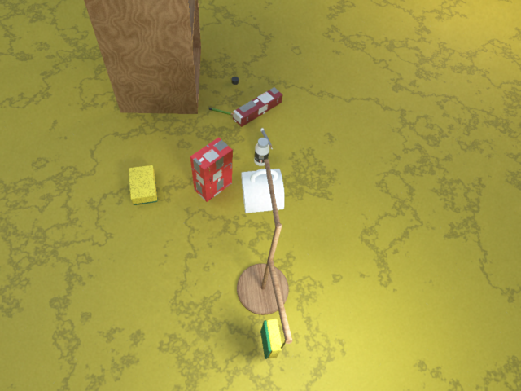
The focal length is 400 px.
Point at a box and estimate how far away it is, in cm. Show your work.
Position in the image: (257, 107)
Endpoints: (234, 120), (281, 92)
Size in pixels = √((281 − 234)² + (120 − 92)²) = 55 px
Physical size ≈ 19.1 cm
Depth = focal length × physical size ÷ size in pixels = 400 × 19.1 ÷ 55 = 138.9 cm
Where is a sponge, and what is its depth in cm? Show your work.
Position in the image: (142, 185)
Endpoints: (130, 186), (155, 184)
Size in pixels = √((155 − 130)² + (186 − 184)²) = 25 px
Physical size ≈ 7.0 cm
Depth = focal length × physical size ÷ size in pixels = 400 × 7.0 ÷ 25 = 112.0 cm
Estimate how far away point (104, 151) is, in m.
1.22
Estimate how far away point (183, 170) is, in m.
1.20
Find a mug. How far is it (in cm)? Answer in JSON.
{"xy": [260, 191], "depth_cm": 83.9}
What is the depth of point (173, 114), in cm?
131.5
